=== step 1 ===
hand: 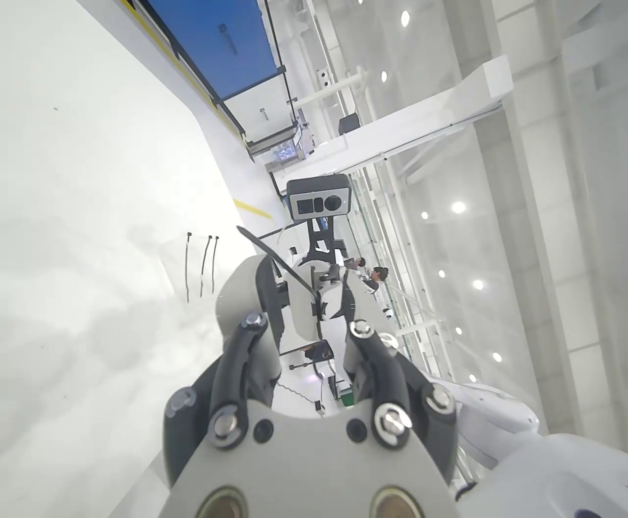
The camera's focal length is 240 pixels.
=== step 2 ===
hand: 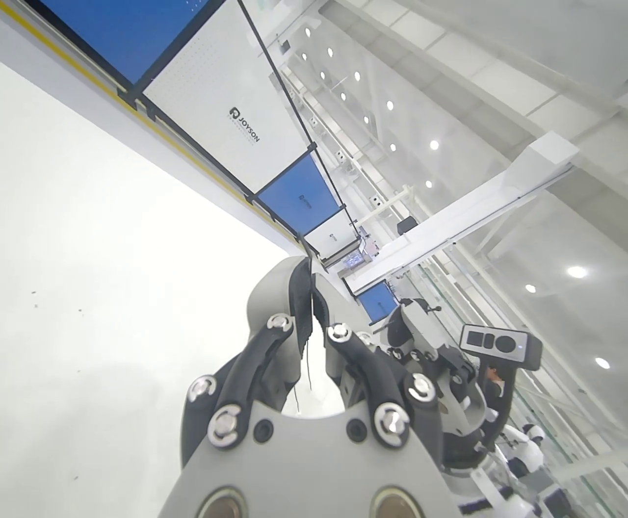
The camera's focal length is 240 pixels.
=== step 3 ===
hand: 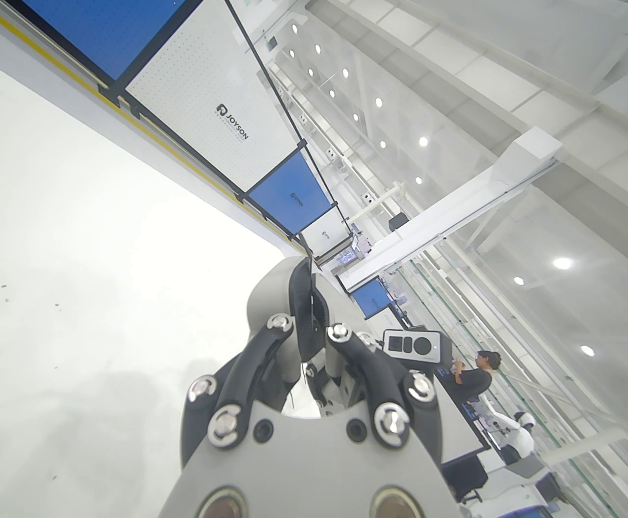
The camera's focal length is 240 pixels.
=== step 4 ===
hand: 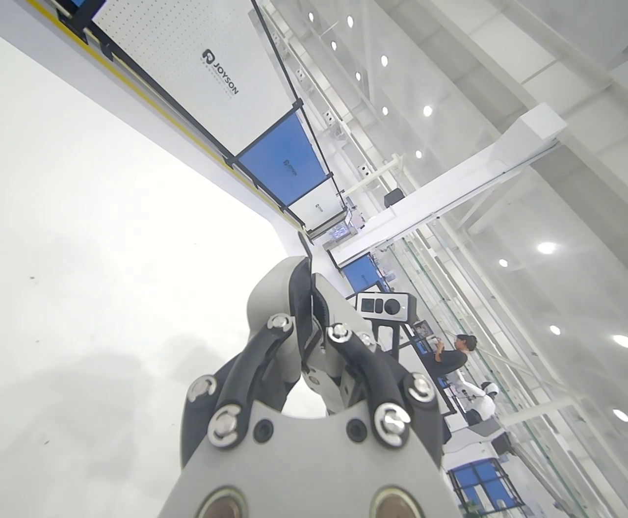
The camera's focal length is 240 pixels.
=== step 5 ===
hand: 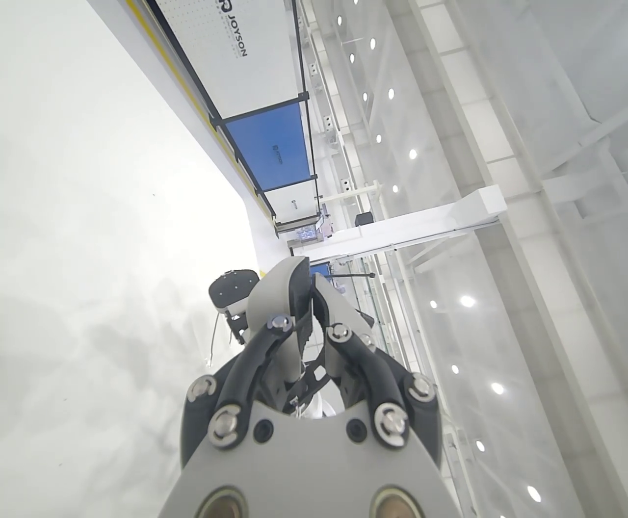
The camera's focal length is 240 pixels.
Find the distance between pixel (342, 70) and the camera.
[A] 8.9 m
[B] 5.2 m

B

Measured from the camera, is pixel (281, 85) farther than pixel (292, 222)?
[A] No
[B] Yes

A

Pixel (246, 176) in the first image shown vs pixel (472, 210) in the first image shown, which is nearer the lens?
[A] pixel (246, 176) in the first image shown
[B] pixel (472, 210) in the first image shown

A

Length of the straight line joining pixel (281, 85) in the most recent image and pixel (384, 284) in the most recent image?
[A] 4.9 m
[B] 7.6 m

A

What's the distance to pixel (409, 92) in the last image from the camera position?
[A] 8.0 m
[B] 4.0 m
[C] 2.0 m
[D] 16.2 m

B

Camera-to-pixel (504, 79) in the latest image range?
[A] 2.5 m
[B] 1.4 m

A

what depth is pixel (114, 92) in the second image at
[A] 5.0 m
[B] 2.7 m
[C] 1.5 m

C

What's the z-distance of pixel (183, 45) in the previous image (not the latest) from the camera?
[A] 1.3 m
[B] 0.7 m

A

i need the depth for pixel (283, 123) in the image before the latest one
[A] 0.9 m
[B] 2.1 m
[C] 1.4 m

B

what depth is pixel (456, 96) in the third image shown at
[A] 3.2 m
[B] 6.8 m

A

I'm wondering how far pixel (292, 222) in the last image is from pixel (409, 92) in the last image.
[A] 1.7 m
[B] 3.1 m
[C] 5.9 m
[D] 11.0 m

B

